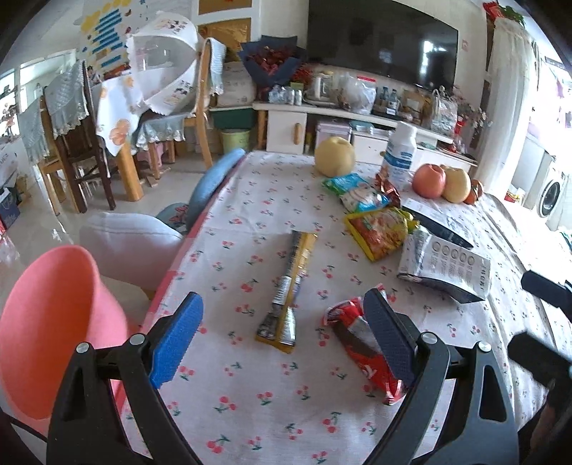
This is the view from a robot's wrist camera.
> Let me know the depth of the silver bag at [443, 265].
~19.6 cm
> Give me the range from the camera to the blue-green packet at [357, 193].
~31.3 cm
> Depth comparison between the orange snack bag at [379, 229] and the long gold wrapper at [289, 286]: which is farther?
the orange snack bag
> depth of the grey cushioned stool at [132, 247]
~26.3 cm
